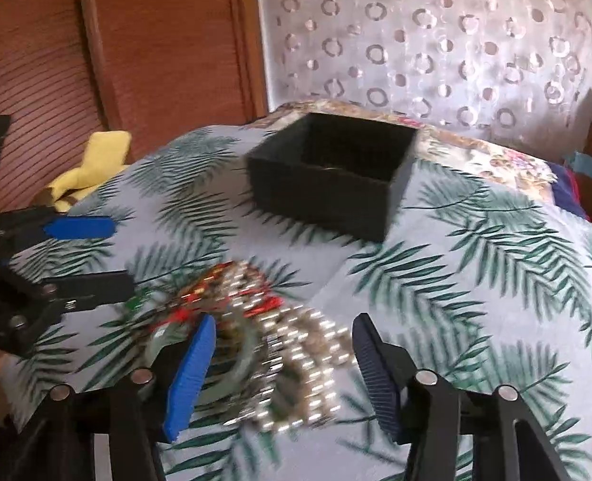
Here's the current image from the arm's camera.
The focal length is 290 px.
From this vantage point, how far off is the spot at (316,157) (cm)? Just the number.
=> 33.2
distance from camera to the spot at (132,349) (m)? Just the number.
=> 0.168
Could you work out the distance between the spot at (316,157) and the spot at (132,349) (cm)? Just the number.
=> 27.3
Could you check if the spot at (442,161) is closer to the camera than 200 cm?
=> Yes
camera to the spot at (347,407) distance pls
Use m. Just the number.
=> 0.137
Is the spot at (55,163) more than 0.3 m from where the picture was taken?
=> Yes
